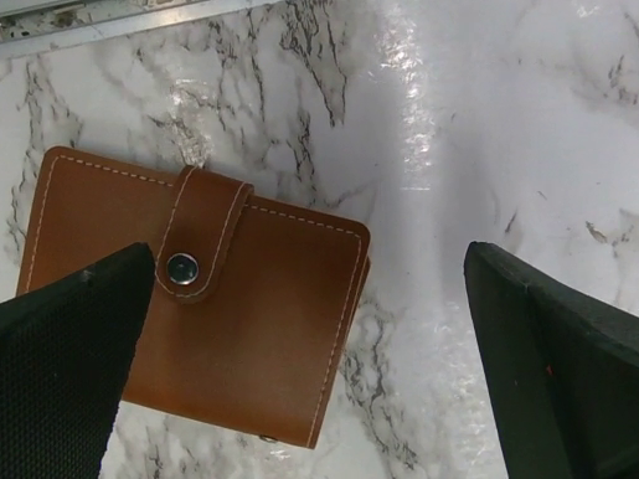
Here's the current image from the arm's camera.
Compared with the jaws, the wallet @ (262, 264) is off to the left.
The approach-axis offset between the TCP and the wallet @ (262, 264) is 0.2 in.
